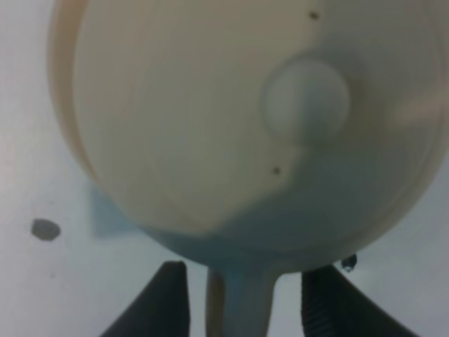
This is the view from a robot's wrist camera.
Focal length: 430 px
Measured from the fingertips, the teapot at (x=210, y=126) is 0.053 m away.
